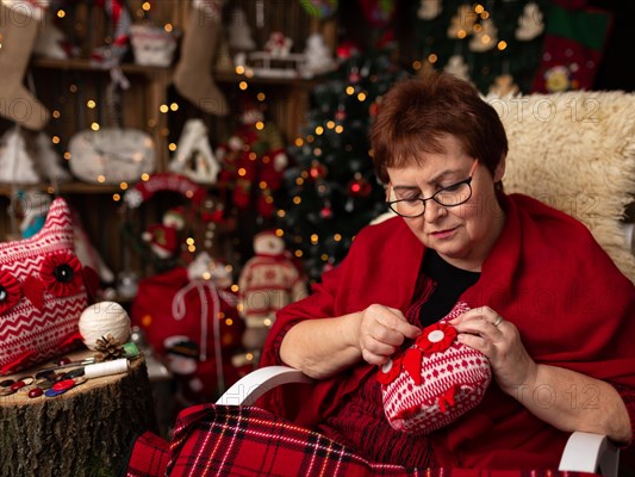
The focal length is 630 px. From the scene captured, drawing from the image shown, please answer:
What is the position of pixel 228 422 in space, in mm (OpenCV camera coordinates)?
(-179, 369, 1258)

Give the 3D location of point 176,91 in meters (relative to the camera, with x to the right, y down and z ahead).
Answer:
(-0.77, -0.80, 3.42)

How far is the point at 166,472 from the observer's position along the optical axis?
1257mm

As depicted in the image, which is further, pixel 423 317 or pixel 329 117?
pixel 329 117

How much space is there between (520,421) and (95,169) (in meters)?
2.52

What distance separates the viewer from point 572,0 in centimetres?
291

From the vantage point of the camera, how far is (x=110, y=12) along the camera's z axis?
308 cm

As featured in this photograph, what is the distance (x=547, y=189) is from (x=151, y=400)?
3.96 feet

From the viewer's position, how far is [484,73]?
3342 millimetres

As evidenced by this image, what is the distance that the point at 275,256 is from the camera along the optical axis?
306 centimetres

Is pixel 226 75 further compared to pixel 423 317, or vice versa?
pixel 226 75

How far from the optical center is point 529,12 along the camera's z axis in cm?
304

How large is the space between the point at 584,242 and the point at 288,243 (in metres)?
2.10

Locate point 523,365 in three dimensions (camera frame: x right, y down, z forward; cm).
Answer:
(38, 23, 116)

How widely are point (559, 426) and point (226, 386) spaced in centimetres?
198

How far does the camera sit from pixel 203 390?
2883 mm

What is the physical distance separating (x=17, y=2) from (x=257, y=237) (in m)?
1.46

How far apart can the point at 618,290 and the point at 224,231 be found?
262 cm

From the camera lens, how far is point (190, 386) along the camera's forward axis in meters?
2.87

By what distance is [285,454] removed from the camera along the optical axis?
120cm

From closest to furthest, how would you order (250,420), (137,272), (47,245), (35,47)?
(250,420) → (47,245) → (35,47) → (137,272)

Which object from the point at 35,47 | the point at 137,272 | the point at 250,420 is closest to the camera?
the point at 250,420
